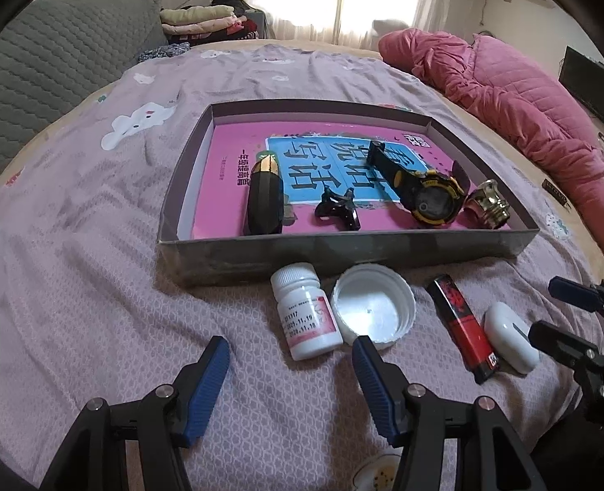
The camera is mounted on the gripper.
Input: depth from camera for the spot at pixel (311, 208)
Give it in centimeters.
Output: about 17.8 cm
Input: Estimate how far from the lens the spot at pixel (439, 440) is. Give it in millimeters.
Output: about 46 mm
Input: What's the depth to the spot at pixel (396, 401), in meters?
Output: about 0.066 m
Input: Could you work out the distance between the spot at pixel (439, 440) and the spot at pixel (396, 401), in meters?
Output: about 0.021 m
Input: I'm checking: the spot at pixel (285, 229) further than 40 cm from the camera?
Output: no
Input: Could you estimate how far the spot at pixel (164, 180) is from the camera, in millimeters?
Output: about 195 mm
